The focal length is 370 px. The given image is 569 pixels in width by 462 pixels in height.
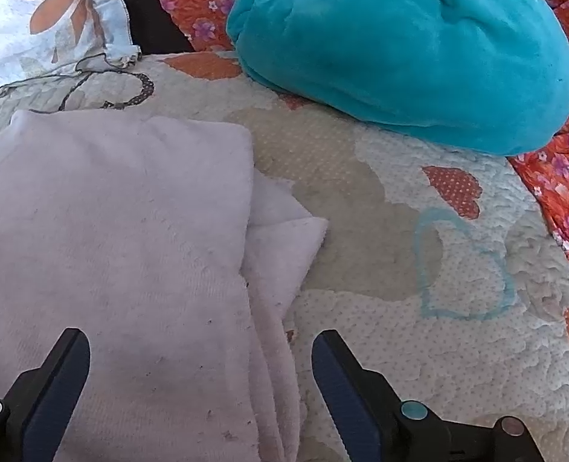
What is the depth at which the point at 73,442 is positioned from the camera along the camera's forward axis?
0.317 feet

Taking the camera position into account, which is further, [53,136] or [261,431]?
[53,136]

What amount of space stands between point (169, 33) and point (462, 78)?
36.9 cm

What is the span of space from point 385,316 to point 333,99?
19.0 cm

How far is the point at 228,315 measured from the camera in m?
0.14

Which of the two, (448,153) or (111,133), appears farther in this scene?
(448,153)

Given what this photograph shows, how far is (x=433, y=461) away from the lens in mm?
59

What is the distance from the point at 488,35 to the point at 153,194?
0.30 m

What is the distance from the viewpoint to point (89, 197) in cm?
16.7

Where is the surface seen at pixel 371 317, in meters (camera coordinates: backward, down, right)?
(-0.203, 0.048, 0.050)

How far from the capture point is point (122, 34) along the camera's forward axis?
15.35 inches

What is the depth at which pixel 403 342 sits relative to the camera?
19.5 cm

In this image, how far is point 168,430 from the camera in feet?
0.35

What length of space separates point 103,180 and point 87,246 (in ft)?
0.17

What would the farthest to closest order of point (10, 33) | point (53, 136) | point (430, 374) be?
point (10, 33), point (53, 136), point (430, 374)

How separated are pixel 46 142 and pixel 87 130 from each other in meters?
0.03

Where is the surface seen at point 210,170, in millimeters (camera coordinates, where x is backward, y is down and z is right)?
(-220, -37, -44)

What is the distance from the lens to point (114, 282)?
13.9 centimetres

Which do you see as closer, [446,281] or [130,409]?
[130,409]

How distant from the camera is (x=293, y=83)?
0.32m

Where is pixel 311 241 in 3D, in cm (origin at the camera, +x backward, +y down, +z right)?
(-21.5, 0.6, 1.6)

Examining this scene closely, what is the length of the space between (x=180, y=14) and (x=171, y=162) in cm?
32.3

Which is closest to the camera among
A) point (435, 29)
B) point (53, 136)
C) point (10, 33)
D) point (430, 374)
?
point (430, 374)
